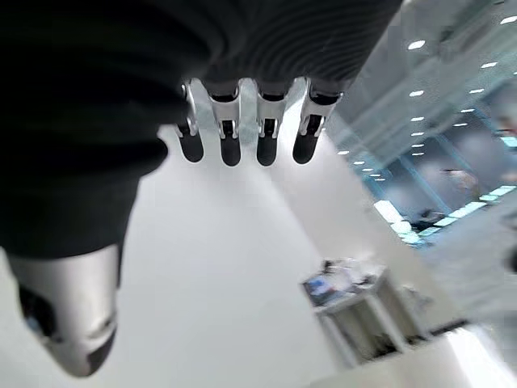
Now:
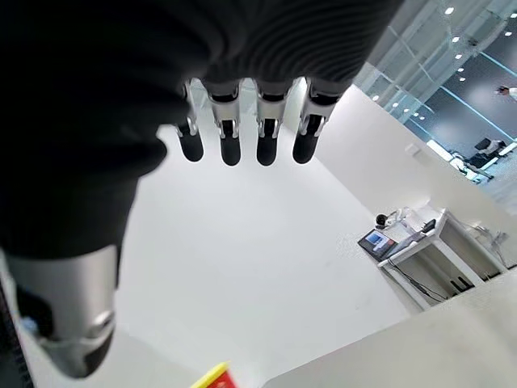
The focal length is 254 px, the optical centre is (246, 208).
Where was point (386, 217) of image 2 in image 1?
[333, 264]
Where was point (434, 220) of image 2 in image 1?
[374, 275]
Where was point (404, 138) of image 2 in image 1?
[358, 194]
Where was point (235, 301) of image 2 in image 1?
[157, 329]
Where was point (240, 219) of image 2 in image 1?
[187, 238]
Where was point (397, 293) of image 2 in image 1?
[328, 341]
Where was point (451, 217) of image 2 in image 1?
[390, 275]
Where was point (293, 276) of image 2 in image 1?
[229, 308]
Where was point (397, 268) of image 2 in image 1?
[332, 316]
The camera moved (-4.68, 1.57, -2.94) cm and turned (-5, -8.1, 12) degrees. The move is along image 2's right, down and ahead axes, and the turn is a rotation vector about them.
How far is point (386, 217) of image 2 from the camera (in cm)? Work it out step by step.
Match in image 1: (333, 264)
Lens distortion: small
Corrected for the turn = (333, 264) rotated by (5, 8.1, -12) degrees = (382, 220)
Shift in x = 382 - 386 = -4 px, too small to triangulate
Depth by eye ≈ 165.1 cm
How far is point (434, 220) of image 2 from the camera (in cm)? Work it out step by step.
Match in image 1: (374, 275)
Lens distortion: small
Corrected for the turn = (374, 275) rotated by (5, 8.1, -12) degrees = (430, 223)
Shift in x = 430 - 434 = -4 px, too small to triangulate
Depth by eye ≈ 140.6 cm
